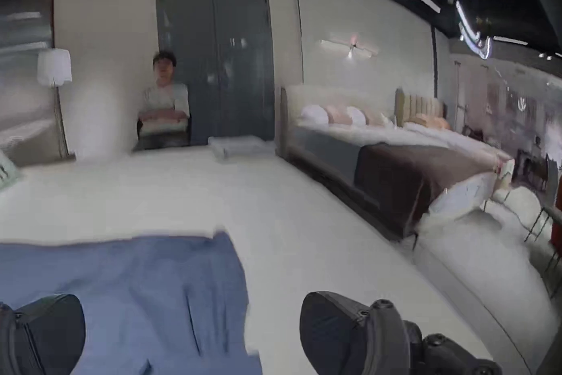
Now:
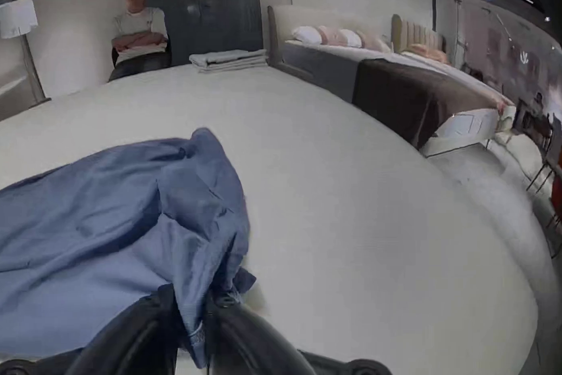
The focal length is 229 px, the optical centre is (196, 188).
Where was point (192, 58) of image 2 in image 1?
[210, 141]
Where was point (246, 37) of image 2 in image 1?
[260, 111]
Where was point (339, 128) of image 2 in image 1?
[328, 230]
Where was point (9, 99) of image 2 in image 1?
[34, 141]
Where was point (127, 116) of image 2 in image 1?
[156, 201]
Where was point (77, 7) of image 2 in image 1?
[108, 66]
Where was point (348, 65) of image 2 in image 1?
[351, 150]
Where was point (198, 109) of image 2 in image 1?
[215, 204]
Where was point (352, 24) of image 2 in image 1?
[357, 101]
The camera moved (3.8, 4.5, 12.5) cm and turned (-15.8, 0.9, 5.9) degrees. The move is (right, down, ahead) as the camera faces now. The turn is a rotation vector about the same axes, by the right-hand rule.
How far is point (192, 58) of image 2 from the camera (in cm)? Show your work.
In image 1: (210, 141)
Lens distortion: too large to triangulate
Estimated depth ~ 104.6 cm
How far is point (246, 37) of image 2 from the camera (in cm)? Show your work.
In image 1: (260, 111)
Lens distortion: too large to triangulate
Estimated depth ~ 234.4 cm
